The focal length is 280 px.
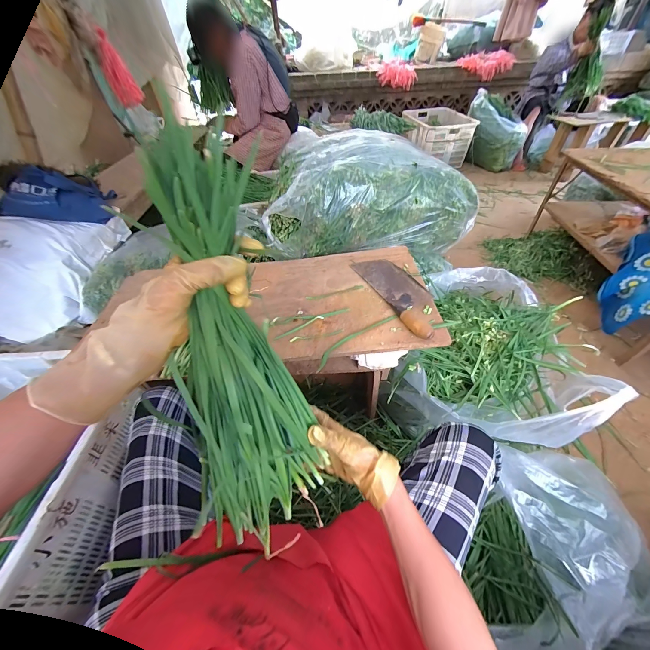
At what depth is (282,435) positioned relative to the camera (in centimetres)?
31.1

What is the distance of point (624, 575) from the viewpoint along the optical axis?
498mm

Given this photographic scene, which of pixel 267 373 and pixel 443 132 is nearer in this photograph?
pixel 267 373

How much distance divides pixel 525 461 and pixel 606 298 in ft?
2.978

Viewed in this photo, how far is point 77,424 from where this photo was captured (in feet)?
0.776

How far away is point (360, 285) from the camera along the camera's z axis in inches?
26.42

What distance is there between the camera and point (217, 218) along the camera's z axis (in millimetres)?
249

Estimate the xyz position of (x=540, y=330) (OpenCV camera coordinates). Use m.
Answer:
(0.562, 0.014, 0.718)

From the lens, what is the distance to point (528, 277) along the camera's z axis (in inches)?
55.72

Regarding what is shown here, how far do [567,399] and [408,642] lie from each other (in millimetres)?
543

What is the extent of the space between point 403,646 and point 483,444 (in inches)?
10.67

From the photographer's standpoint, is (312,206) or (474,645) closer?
(474,645)

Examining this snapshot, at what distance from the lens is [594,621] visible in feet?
1.544

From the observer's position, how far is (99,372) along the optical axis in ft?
0.761

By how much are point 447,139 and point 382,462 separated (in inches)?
110.10

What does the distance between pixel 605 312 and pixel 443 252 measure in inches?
28.27

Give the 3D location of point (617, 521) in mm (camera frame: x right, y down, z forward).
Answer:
(581, 391, 547)

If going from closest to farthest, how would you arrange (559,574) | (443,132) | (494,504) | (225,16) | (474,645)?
1. (474,645)
2. (559,574)
3. (494,504)
4. (225,16)
5. (443,132)

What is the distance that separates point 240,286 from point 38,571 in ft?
2.419

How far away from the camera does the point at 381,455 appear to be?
1.187 ft

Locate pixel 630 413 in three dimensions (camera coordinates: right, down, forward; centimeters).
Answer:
(105.6, 30.7, 95.3)

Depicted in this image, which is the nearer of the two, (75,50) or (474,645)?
(474,645)

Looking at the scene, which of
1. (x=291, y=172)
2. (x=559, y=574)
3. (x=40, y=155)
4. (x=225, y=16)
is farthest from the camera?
(x=225, y=16)
